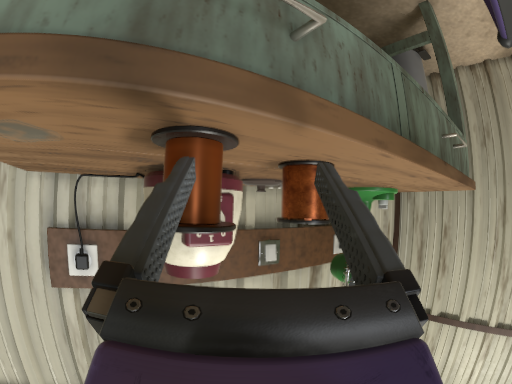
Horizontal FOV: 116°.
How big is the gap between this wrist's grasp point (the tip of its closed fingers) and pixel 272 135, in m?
0.052

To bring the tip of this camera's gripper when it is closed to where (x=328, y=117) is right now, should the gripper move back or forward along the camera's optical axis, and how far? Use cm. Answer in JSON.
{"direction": "forward", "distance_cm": 2.3}

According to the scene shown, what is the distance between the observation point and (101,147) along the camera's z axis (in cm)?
24.8

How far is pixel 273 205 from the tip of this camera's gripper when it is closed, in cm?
74.3

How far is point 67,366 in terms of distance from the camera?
0.486 metres

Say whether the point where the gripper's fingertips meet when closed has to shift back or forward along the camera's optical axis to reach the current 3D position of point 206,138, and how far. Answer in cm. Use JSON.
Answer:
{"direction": "forward", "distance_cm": 3.0}

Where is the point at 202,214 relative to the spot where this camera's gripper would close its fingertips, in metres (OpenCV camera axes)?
(-0.042, 0.032, 0.027)

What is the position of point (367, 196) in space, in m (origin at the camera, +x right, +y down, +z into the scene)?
(0.328, 0.013, 0.694)

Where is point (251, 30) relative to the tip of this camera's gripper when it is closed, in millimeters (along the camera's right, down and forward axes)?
(-4, -116, 8)

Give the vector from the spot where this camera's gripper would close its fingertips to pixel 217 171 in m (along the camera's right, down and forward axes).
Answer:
(-0.032, -0.003, 0.039)

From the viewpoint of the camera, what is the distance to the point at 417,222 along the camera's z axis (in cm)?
127.6

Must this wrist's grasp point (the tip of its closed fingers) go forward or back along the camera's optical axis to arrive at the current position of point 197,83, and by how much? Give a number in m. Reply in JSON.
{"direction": "back", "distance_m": 0.035}

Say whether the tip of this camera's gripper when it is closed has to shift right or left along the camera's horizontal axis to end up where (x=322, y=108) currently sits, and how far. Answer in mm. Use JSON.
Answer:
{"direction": "right", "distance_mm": 52}

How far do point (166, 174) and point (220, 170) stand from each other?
0.046 meters

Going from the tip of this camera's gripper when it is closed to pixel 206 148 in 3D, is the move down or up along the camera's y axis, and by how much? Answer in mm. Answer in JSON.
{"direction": "up", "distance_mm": 20}

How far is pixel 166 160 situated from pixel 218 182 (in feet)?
0.157

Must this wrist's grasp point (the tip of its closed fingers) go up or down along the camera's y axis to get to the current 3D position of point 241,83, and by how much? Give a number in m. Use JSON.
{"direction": "up", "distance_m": 0.053}

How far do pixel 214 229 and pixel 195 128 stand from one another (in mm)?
77

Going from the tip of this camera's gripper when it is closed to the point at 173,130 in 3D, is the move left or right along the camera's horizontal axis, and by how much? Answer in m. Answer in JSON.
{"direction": "left", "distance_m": 0.062}

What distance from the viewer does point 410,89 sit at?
343 mm
